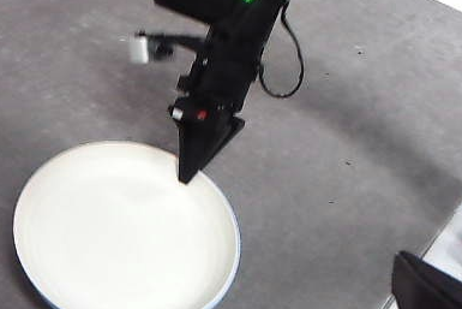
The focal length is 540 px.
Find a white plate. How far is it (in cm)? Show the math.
Location: (130, 249)
Opposite edges: (15, 239), (239, 239)
Size in pixels = 239 - 15 = 224 px
Actual size ~ 21.9 cm
Distance from the camera = focal length * actual size / size in pixels = 540 * 21.9 / 224 = 52.8 cm
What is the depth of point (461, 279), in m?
0.575
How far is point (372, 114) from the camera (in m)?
0.764
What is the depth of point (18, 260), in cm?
52.7
